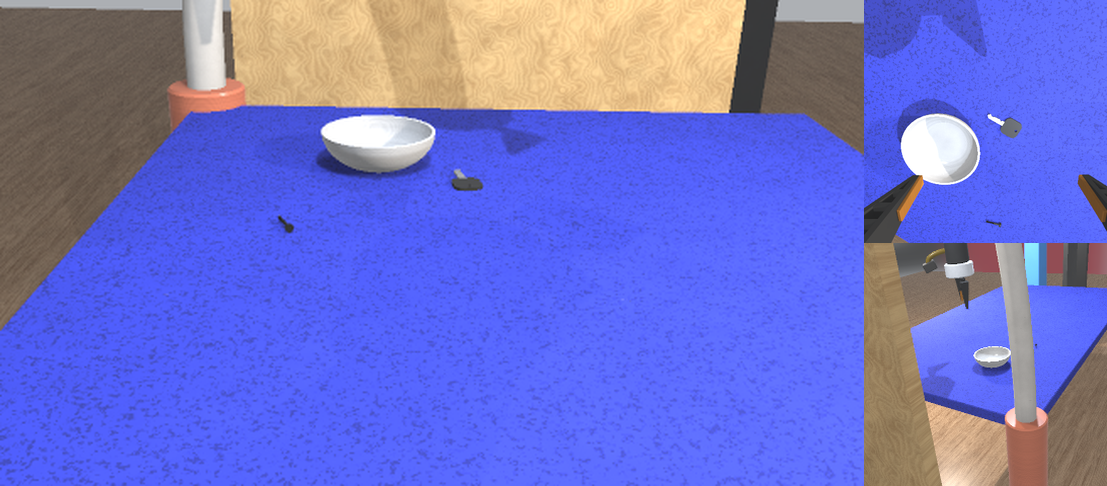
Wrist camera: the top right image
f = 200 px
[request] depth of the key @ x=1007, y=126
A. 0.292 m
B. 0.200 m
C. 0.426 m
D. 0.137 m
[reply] A
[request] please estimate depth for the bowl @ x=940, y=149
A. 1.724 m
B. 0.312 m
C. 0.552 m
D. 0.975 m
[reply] B
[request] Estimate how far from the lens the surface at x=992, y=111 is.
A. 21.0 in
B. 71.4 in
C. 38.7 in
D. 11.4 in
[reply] D
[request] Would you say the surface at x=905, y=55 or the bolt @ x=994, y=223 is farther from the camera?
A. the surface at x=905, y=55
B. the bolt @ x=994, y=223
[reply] B
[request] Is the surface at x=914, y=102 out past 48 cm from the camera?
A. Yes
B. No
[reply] B
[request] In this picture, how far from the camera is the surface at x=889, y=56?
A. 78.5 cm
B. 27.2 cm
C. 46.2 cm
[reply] B
